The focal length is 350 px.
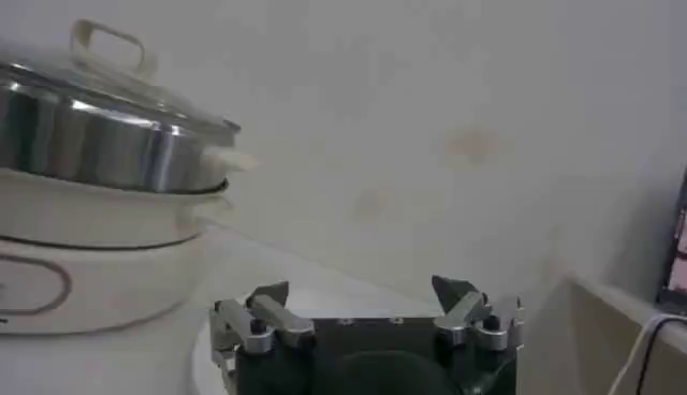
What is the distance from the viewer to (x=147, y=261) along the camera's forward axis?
336mm

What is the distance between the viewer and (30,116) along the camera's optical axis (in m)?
0.247

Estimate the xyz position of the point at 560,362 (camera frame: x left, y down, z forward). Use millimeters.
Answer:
(-432, 321, 696)

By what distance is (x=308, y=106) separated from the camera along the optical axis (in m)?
0.667

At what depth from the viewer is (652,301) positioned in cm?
57.3

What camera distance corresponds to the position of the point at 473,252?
2.246 feet

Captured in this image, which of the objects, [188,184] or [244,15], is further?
[244,15]

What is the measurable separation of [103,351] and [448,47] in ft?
2.179

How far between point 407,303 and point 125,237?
49.8cm

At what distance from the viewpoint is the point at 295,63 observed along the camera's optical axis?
656mm

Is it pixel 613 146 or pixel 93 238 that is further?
pixel 613 146

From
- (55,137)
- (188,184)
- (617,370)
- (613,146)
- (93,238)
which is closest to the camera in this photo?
(55,137)

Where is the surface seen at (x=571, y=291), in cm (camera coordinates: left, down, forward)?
(-43.9, 17.3, 67.5)

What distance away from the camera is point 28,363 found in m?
0.279

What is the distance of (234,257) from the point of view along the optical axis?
1.977ft

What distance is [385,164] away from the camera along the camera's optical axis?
0.673 m

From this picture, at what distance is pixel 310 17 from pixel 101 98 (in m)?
0.474

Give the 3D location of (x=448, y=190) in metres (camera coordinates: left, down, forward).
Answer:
(-0.196, -0.023, 0.672)

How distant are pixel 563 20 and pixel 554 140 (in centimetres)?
20.9

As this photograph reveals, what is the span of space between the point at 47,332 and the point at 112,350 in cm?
5.3

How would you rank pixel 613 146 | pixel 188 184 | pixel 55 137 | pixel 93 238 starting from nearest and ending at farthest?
pixel 55 137 < pixel 93 238 < pixel 188 184 < pixel 613 146

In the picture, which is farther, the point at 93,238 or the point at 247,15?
the point at 247,15

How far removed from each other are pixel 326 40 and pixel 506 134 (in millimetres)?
377
